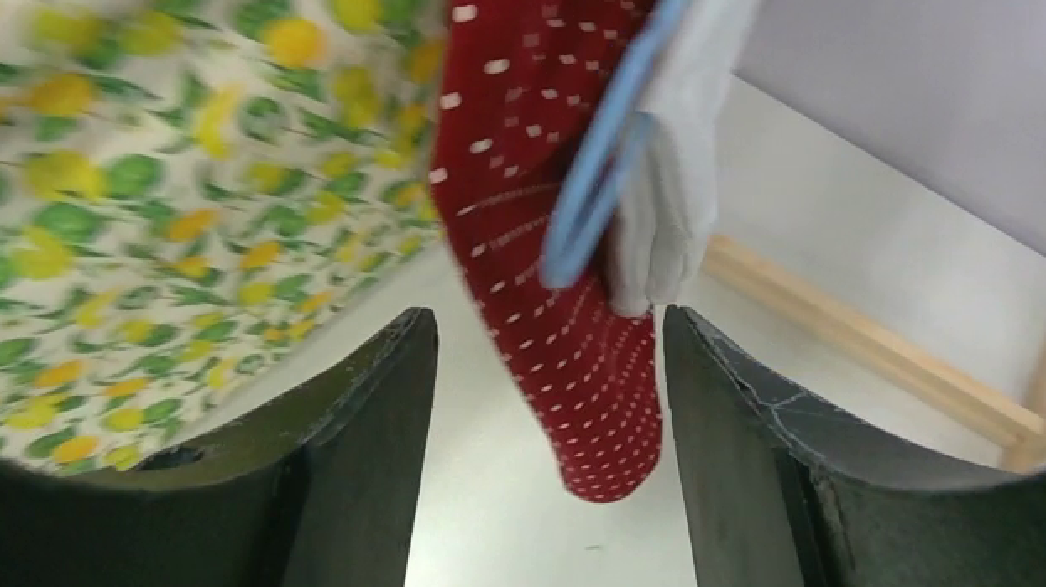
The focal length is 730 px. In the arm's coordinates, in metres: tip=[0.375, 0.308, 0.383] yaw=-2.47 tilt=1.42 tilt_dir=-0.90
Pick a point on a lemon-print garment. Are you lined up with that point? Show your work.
Lemon-print garment: at (146, 49)
Spot straight below the gripper: (549, 554)
Error right in the image ≈ -0.136 m
Error up in the image ≈ 0.115 m
Image right, in the arm's axes = (cos(yaw), sin(yaw)) = (cos(-2.47), sin(-2.47)) = (-0.783, -0.622)
Image up, in the arm's axes = (-sin(yaw), cos(yaw)) = (0.622, -0.783)
Move = error right * image right + error up * image up = -0.136 * (-0.783, -0.622) + 0.115 * (0.622, -0.783) = (0.178, -0.005) m
New position = tip + move = (0.375, 0.308) + (0.178, -0.005) = (0.553, 0.303) m
Distance to move = sqrt(0.178^2 + (-0.005)^2) = 0.178 m
Lined up (within 0.02 m)? 0.178 >= 0.02, so no
